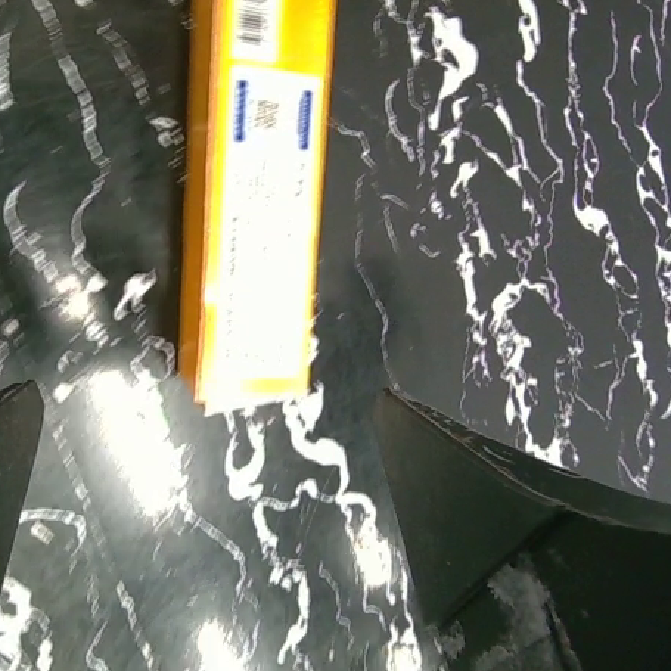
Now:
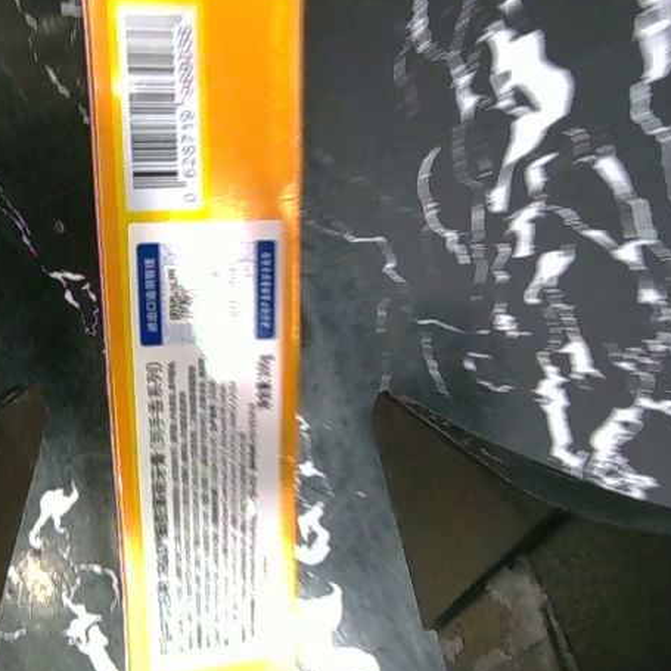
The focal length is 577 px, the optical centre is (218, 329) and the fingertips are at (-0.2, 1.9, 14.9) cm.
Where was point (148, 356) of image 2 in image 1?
[234, 148]
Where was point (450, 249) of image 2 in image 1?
[404, 150]
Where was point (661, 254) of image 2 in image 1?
[535, 178]
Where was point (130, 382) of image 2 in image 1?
[223, 162]
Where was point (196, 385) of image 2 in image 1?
[260, 175]
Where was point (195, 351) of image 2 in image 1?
[261, 152]
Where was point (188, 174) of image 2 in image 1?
[266, 41]
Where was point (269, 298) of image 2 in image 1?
[305, 127]
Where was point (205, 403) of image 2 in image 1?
[264, 187]
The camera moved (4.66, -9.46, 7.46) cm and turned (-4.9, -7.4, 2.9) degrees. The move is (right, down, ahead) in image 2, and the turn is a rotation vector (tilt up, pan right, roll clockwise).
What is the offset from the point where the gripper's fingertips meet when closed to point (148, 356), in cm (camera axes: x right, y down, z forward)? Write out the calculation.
Same point in image 1: (234, 148)
Lens distortion: small
Corrected for the turn = (234, 148) rotated by (4.9, 7.4, -2.9) degrees = (300, 87)
Shift in y = 87 - 356 = -269 px
Pixels from centre = 87 - 329 = -242 px
Depth = (focal length × move down - pixels from centre × move ahead) / shift = (577 × (-9.46) - (-242) × 7.46) / (-269) = (-5458.42 - (-1805.32)) / (-269) = -3653.1 / (-269) = 13.6 cm
Right of the camera = (x - centre x) × depth / focal length = (148 - 218) × 13.6 / 577 = -1.6 cm
Down from the camera = (y - centre y) × depth / focal length = (356 - 329) × 13.6 / 577 = 0.6 cm
Offset = (right, down, depth) - fingertips = (-1.6, 0.6, 13.6) - (-0.2, 1.9, 14.9) = (-1.4, -1.3, -1.3) cm
Would closing now pinch that exact spot? no
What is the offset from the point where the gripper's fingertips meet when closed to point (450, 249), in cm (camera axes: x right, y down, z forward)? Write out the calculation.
Same point in image 1: (404, 150)
Lens distortion: small
Corrected for the turn = (404, 150) rotated by (4.9, 7.4, -2.9) degrees = (487, 71)
Shift in y = 71 - 249 = -178 px
Pixels from centre = 71 - 329 = -258 px
Depth = (focal length × move down - pixels from centre × move ahead) / shift = (577 × (-9.46) - (-258) × 7.46) / (-178) = (-5458.42 - (-1924.68)) / (-178) = -3533.74 / (-178) = 19.9 cm
Right of the camera = (x - centre x) × depth / focal length = (450 - 218) × 19.9 / 577 = 8.0 cm
Down from the camera = (y - centre y) × depth / focal length = (249 - 329) × 19.9 / 577 = -2.8 cm
Offset = (right, down, depth) - fingertips = (8.0, -2.8, 19.9) - (-0.2, 1.9, 14.9) = (8.2, -4.7, 5.0) cm
Would closing now pinch that exact spot? no
